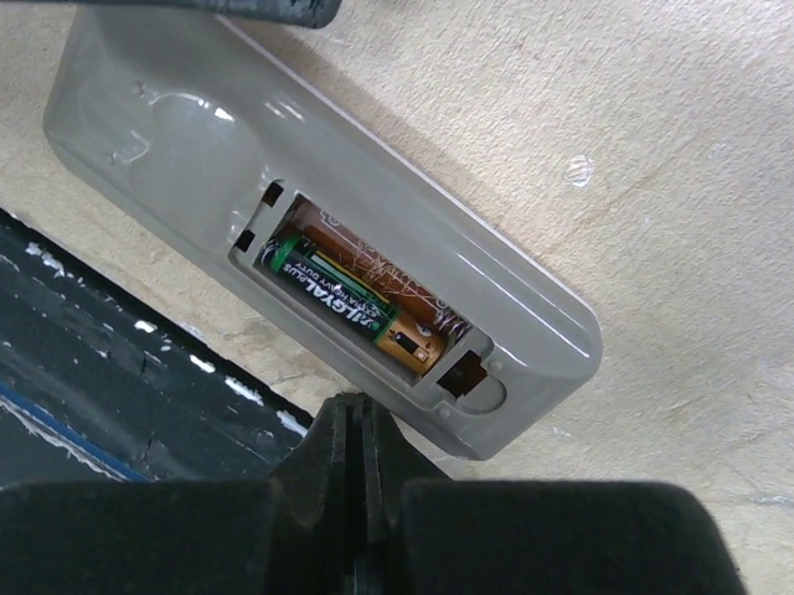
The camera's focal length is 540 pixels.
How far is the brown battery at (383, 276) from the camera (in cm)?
11.4
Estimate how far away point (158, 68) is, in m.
0.106
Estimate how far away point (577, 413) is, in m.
0.136
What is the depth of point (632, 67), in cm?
10.2
